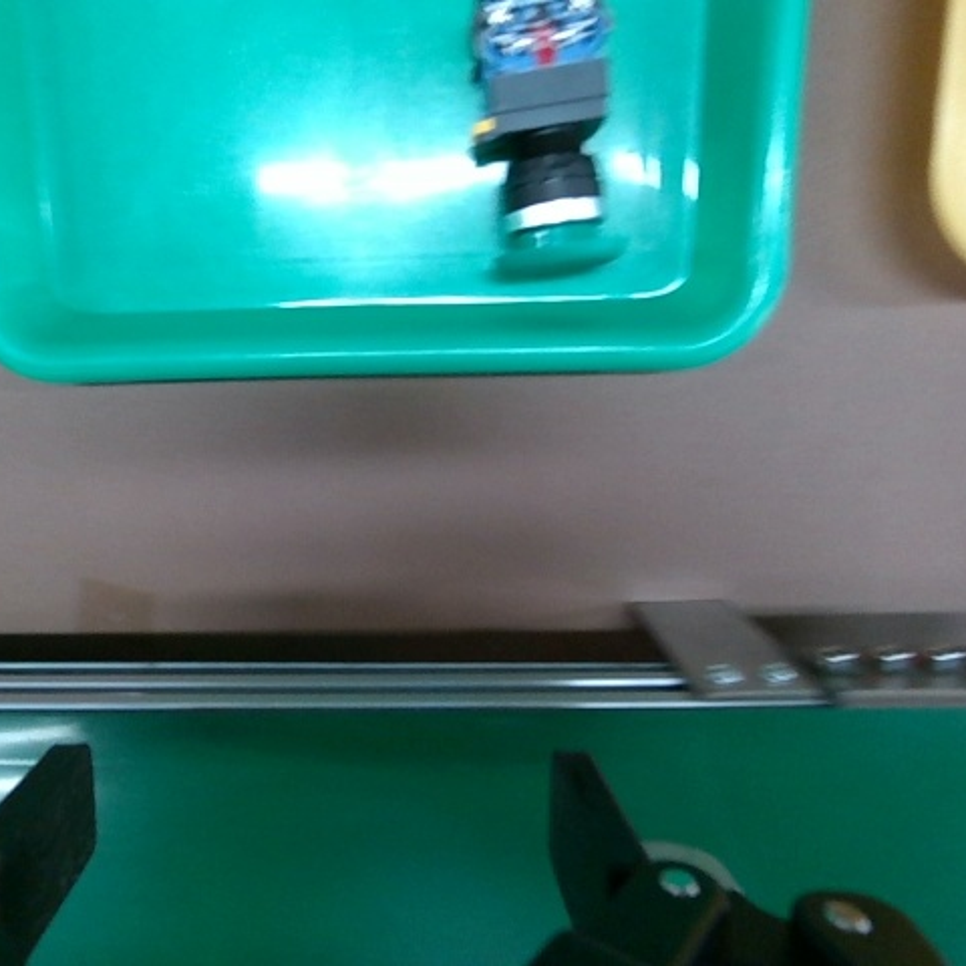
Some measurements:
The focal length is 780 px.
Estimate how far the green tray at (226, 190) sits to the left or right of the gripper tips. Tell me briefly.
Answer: 3.9 cm left.
